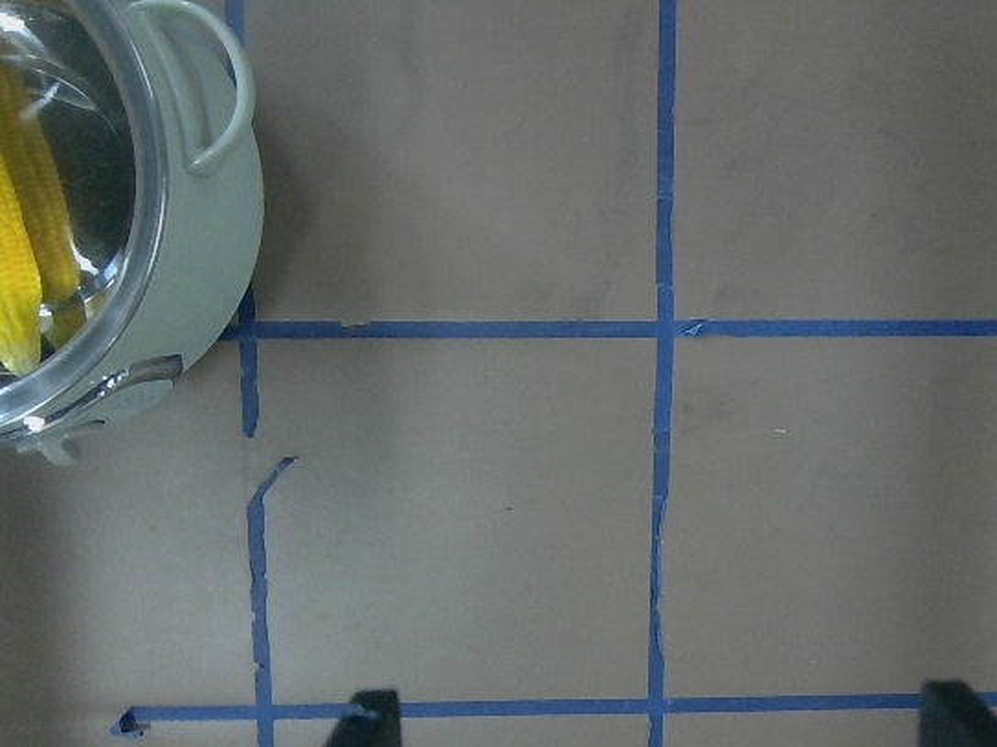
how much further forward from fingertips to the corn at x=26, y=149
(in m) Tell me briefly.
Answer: 0.278m or so.
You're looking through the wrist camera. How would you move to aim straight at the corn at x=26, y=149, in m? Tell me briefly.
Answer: About 0.297m to the left and 0.154m up.
